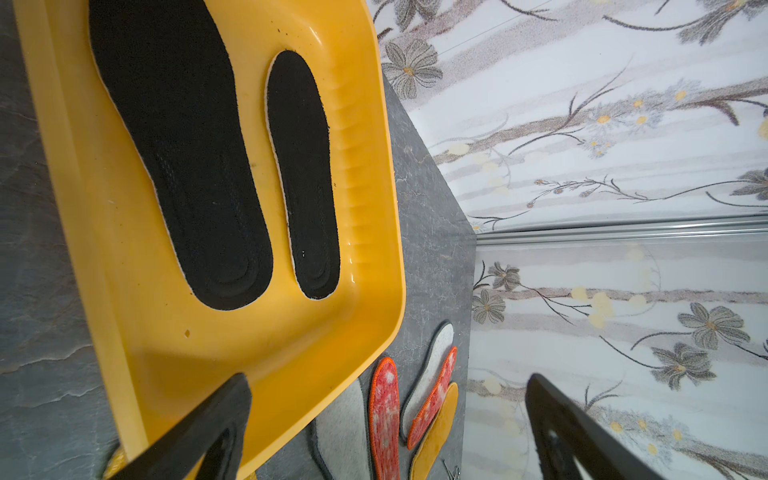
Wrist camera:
- How far above or below the gripper's pointing line does the black insole at pixel (161,55) sit in the in-hand camera? Report lengths in centimeters.
- 10.9 cm up
- Please report the left/right offset of the black insole at pixel (161,55) from the gripper. Report lengths in centimeters.
- 15.0 cm left
- Going 10 cm along the direction the fingers point: short of the black insole at pixel (161,55) still? (yes/no)
- yes
